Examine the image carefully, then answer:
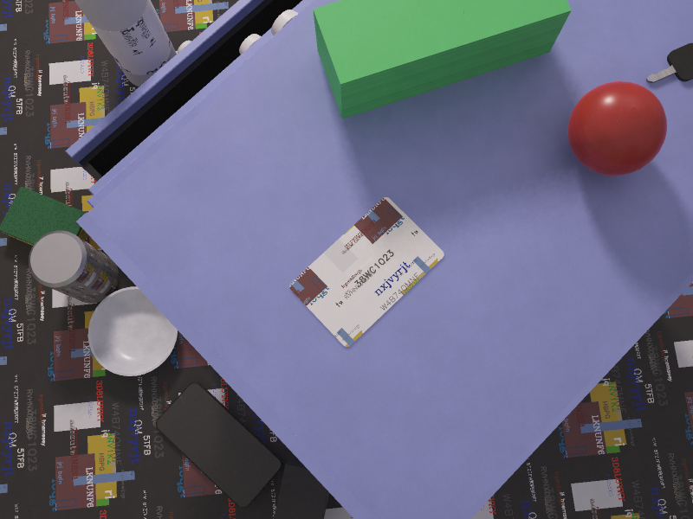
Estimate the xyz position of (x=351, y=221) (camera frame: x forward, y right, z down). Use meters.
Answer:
(0.465, 0.003, -0.025)

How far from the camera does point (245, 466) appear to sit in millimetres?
877

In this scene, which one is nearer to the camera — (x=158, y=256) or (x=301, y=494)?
(x=158, y=256)

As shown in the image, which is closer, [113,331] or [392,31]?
[392,31]

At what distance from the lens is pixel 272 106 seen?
1.583 feet

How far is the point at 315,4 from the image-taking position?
51.0 centimetres

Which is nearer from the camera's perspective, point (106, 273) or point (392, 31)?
point (392, 31)

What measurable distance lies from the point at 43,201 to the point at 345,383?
637mm

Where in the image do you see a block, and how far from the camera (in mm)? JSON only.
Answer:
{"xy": [425, 44], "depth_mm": 435}

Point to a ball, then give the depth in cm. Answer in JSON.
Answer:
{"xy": [617, 128], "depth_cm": 41.9}

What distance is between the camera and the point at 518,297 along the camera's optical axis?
0.45 meters

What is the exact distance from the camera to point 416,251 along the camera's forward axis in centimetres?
45.9

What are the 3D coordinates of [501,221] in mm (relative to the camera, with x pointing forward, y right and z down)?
(463, 99, -24)

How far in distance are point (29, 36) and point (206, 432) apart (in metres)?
0.60

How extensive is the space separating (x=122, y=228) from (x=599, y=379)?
31.1cm

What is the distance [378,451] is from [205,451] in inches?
19.69

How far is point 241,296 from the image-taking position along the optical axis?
456 mm

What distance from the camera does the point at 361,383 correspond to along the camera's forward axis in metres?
0.44

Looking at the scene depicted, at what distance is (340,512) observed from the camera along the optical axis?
872mm
